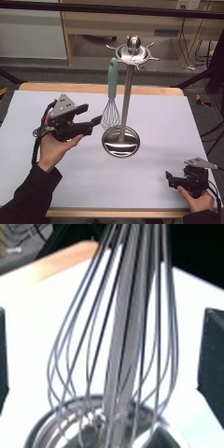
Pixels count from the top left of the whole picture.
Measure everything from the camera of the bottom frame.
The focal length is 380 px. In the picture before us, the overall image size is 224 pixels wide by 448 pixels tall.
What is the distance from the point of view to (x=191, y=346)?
460 millimetres

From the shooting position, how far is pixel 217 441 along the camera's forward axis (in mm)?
363

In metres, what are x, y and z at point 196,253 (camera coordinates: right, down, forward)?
(0.274, -0.275, 1.292)

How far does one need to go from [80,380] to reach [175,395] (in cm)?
9.7

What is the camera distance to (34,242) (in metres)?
1.870

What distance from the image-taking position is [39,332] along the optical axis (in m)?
0.452

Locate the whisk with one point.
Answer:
(122, 316)

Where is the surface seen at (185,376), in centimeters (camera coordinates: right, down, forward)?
(7.6, 4.2, 42.2)

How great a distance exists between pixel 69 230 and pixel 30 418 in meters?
0.945

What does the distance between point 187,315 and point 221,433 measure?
17.9 cm

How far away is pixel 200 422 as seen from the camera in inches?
14.88

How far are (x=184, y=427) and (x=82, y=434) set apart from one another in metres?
0.097

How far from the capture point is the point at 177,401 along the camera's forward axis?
39.3 cm

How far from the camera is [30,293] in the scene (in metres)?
0.510

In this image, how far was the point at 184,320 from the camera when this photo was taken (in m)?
0.497
